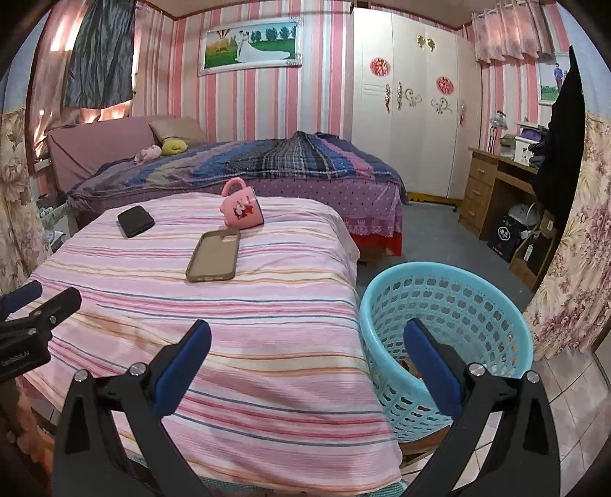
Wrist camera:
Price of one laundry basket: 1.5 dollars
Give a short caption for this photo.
Bedroom with pink striped walls

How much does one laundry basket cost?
One laundry basket costs 1.5 dollars.

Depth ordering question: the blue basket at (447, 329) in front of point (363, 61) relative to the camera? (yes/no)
yes

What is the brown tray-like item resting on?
It is resting on the striped cloth.

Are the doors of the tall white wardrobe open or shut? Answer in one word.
Shut

